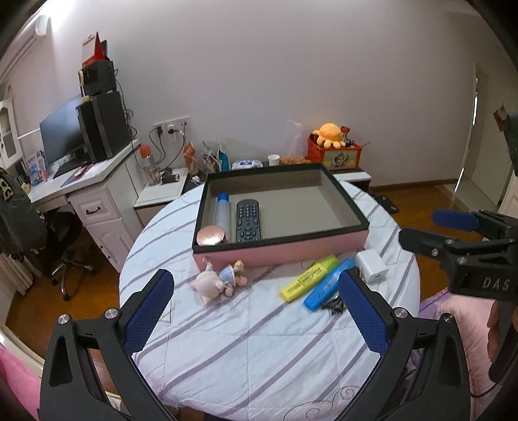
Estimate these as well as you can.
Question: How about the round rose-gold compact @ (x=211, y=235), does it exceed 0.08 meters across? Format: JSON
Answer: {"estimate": false}

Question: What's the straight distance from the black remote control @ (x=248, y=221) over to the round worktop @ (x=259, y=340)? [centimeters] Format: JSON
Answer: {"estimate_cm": 21}

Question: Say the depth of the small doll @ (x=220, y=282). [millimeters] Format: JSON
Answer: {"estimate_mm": 250}

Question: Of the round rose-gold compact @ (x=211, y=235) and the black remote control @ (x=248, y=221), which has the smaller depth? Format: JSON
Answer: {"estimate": "round rose-gold compact"}

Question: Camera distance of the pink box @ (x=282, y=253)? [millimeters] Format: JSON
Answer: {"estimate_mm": 291}

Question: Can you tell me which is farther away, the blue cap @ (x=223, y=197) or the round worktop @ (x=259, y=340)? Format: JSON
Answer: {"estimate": "blue cap"}

